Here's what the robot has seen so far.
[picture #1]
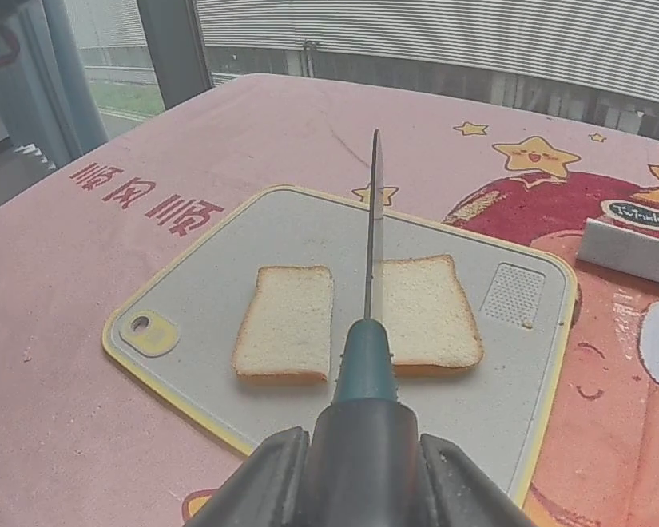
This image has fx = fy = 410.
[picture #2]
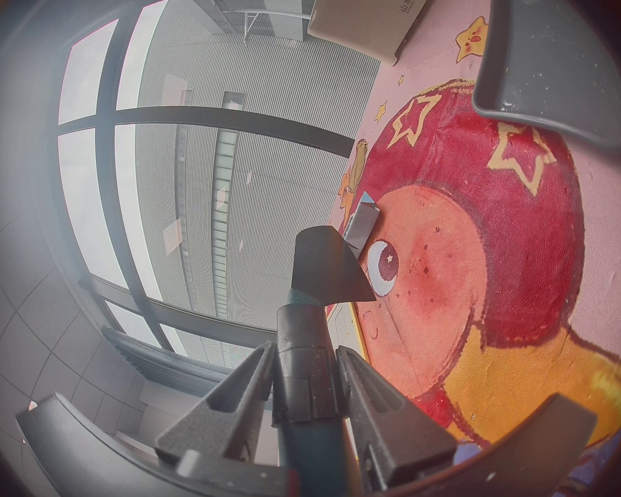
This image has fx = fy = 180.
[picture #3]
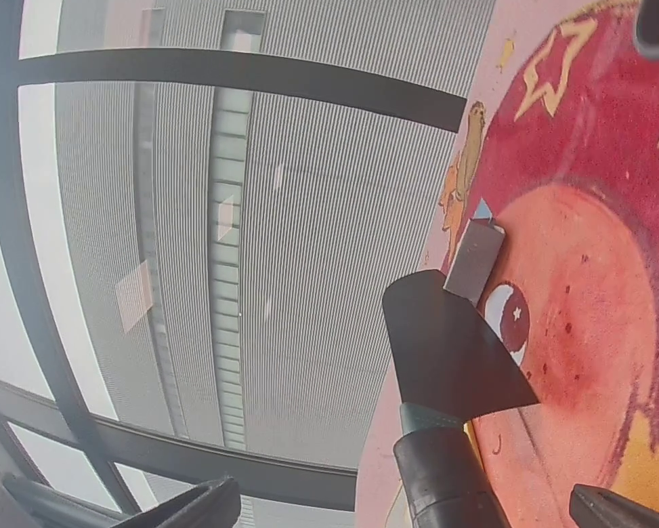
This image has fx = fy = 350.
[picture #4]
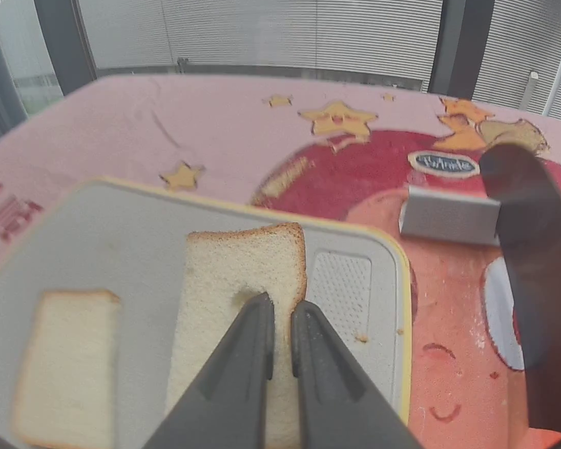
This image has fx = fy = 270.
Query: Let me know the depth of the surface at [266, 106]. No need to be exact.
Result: approx. 30 cm
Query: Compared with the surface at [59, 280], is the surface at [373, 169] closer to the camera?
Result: nope
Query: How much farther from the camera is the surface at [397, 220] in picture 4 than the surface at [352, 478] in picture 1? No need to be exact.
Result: 10 cm
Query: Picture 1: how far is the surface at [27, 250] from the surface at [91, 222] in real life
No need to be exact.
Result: approx. 7 cm
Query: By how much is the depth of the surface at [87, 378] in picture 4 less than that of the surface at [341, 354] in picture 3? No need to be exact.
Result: 98 cm
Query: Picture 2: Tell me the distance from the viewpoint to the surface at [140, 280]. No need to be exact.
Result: approx. 109 cm
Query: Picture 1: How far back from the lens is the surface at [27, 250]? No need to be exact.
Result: approx. 34 cm
